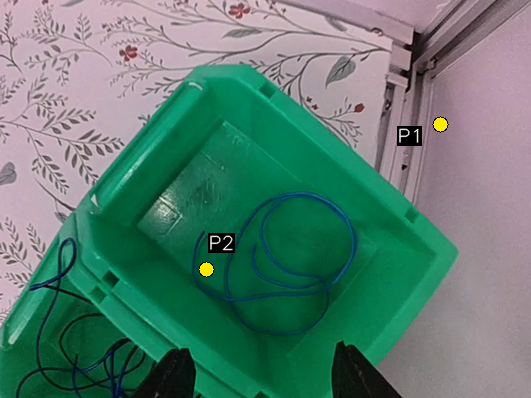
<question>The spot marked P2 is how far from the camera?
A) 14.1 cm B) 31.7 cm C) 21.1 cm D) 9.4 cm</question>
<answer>C</answer>
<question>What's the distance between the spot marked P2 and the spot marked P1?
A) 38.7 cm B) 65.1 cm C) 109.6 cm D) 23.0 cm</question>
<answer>D</answer>
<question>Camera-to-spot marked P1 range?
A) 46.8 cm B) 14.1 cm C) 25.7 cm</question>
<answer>C</answer>
